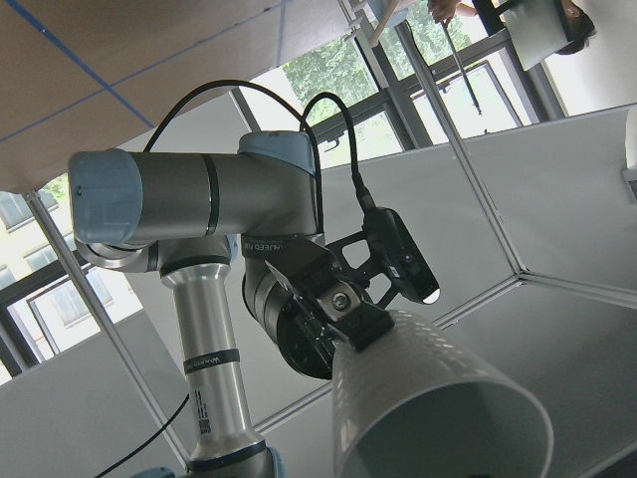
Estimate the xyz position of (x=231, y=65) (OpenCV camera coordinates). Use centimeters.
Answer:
(-21.4, -43.1, 113.2)

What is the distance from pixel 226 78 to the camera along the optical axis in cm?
119.7

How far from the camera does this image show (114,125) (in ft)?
3.684

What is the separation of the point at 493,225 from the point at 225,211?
1.195 meters

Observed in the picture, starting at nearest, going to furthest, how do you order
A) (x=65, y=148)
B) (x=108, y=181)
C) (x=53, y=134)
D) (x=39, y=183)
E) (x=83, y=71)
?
(x=108, y=181) → (x=83, y=71) → (x=53, y=134) → (x=65, y=148) → (x=39, y=183)

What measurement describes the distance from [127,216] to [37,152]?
81.5cm

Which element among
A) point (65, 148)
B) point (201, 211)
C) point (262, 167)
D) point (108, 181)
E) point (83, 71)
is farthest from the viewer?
point (65, 148)

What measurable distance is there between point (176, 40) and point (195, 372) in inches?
24.78

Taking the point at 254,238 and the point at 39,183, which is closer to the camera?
the point at 254,238

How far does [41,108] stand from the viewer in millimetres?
847

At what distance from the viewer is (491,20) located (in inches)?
44.95

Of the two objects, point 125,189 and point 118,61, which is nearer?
point 125,189

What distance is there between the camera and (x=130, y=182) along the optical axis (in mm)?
387

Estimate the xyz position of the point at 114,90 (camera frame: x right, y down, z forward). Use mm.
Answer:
(-414, -307, 937)

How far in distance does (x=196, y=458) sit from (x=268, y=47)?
3.109 feet

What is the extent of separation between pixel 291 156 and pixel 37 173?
3.182ft

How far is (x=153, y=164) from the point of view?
0.404m

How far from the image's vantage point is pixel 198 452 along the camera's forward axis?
54.6 centimetres

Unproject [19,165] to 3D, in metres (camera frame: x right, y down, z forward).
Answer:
(-0.683, -0.173, 1.051)

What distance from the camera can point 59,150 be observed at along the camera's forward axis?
3.587 ft

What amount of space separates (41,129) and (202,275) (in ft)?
1.997

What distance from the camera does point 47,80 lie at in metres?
0.767
